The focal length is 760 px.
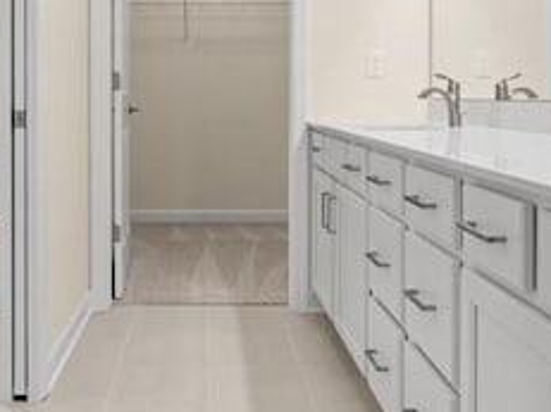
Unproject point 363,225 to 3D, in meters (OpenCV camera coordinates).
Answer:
(0.26, 0.05, 2.36)

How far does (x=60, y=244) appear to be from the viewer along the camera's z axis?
106 inches

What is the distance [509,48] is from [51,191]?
1.67 meters

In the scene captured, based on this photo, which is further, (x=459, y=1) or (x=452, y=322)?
(x=459, y=1)

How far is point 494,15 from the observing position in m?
2.82

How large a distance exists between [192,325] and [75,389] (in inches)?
31.1

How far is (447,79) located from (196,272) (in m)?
1.77

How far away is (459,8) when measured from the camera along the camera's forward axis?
3129 millimetres

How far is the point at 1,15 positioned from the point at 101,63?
39.1 inches

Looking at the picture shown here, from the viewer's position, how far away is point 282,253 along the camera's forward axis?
185 inches

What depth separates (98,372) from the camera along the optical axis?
2.66m

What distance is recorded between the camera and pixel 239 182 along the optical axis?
5765mm

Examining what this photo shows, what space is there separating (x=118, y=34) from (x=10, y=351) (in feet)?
5.21

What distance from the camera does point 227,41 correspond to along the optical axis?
5585 millimetres

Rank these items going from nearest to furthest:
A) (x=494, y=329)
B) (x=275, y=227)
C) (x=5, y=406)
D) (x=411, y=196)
(x=494, y=329) < (x=411, y=196) < (x=5, y=406) < (x=275, y=227)

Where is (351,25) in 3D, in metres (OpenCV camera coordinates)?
(0.33, -0.82, 3.40)

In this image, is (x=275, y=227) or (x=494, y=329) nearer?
(x=494, y=329)

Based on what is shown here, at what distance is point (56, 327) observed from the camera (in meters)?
2.62

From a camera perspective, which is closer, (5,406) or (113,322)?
(5,406)

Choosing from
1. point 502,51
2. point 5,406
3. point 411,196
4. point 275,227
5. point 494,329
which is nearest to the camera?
point 494,329

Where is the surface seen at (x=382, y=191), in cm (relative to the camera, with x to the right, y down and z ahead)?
(28, -5, 209)

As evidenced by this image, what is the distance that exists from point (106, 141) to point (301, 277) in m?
1.06

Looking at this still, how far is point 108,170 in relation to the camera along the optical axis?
3.36 meters
